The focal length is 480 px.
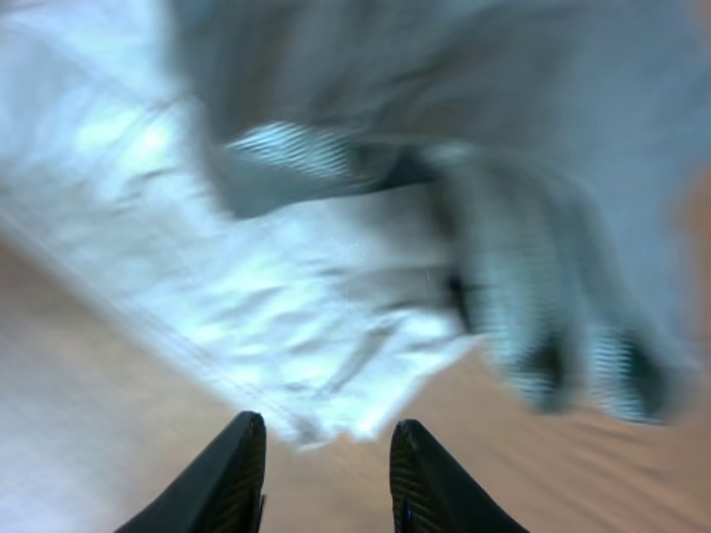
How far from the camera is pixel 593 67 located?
0.287m

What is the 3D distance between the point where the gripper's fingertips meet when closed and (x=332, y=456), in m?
0.191

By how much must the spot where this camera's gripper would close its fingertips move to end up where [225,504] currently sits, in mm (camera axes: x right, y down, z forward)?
(-13, 0, -28)

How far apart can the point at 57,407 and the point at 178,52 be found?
169mm

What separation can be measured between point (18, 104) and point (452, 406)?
26.8 cm

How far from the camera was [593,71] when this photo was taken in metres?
0.287

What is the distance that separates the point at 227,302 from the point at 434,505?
0.581 feet

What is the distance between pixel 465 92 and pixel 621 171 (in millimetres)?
122

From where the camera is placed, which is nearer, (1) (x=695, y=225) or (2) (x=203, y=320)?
(2) (x=203, y=320)

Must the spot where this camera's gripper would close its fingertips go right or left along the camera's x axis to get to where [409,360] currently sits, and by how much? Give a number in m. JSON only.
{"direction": "right", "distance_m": 0.033}

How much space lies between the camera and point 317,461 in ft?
0.882

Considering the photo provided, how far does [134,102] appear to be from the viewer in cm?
19.2

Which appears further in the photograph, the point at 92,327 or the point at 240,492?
the point at 92,327

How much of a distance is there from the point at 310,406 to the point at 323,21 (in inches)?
7.45

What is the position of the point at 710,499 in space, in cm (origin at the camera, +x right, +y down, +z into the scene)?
(28.0, 18.5, 39.0)

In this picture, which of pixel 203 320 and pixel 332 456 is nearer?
pixel 203 320

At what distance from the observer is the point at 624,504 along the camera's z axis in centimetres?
35.9

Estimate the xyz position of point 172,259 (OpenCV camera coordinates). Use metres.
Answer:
(-0.084, -0.003, 0.216)

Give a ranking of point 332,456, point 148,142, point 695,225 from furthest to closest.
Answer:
point 695,225 > point 332,456 > point 148,142

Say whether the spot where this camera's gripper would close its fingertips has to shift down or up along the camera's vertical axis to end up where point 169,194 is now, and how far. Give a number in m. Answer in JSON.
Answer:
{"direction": "up", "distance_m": 0.065}

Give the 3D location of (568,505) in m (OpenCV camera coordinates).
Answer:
(0.148, 0.167, 0.340)

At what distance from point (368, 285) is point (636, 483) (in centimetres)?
28.1

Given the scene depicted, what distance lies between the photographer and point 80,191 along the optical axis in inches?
7.61

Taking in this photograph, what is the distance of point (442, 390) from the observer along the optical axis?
290mm

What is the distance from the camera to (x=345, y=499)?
279 millimetres

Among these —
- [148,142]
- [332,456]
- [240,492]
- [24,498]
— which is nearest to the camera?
[240,492]

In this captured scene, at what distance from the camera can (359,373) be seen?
9.84 inches
